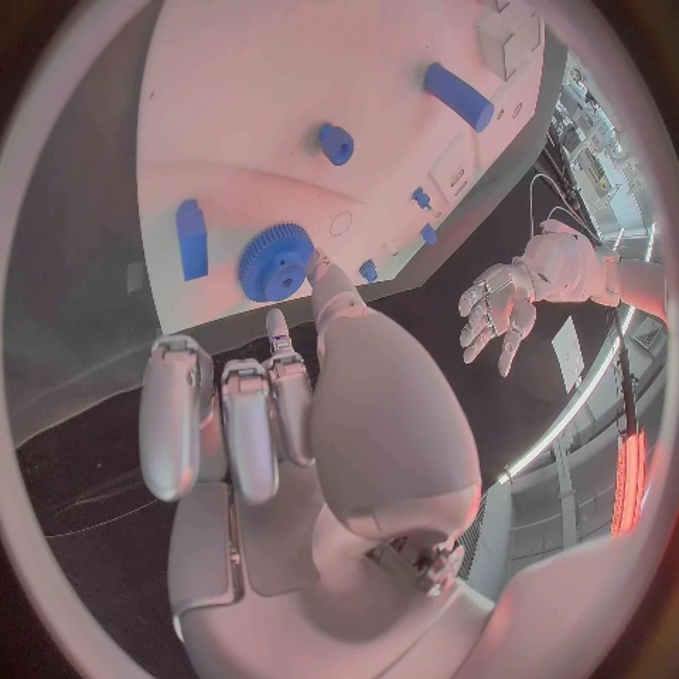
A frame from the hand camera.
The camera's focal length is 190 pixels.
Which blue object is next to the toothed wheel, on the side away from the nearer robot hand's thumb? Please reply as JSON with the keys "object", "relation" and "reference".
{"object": "blue rectangular block", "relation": "next to", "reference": "blue toothed wheel"}
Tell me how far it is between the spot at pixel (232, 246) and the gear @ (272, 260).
2.7 cm
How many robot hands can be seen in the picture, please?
There are two robot hands in view.
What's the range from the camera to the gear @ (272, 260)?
11.9 cm
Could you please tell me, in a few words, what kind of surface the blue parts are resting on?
A pale, light-coloured tabletop
